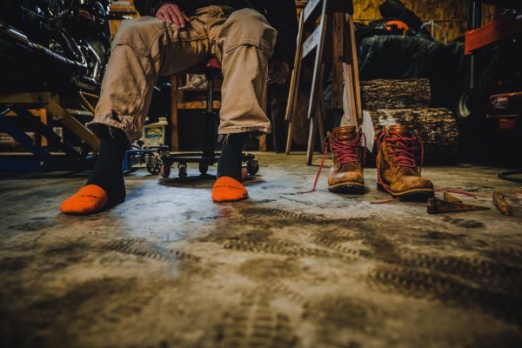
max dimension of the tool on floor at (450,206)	15.1 cm
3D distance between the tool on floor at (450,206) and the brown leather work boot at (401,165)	22.0 cm
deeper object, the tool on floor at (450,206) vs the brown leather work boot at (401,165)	the brown leather work boot
